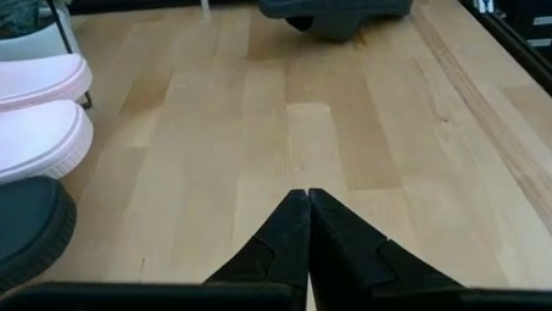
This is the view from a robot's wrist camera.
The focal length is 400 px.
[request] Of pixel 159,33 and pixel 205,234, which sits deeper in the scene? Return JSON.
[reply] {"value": "pixel 159,33"}
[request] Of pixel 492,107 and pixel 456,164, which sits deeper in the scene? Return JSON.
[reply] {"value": "pixel 492,107"}
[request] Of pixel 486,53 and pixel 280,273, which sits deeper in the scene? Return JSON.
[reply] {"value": "pixel 486,53"}
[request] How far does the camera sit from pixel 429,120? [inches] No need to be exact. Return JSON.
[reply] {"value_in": 16}
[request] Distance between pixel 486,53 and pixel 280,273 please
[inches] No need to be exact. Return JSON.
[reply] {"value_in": 21}
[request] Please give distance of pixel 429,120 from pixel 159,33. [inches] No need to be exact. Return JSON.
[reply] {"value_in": 16}
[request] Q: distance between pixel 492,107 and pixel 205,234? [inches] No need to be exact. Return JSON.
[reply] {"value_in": 12}
